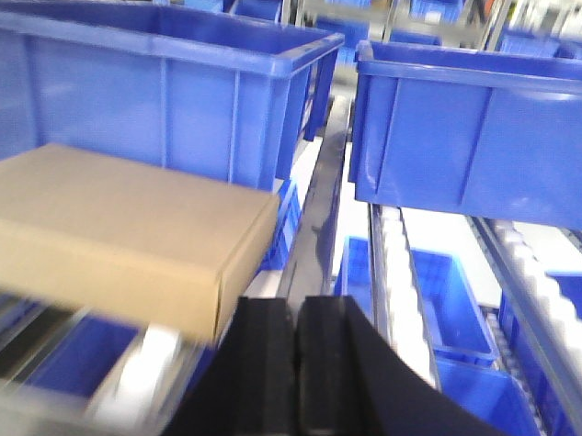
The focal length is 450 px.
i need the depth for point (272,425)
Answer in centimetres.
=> 7.2 centimetres
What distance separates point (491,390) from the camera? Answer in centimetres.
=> 91.7 centimetres
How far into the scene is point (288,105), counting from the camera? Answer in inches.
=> 17.9 inches
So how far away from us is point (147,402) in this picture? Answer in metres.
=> 0.266 metres
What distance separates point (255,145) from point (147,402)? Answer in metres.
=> 0.238 metres
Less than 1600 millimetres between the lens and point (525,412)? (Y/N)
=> Y
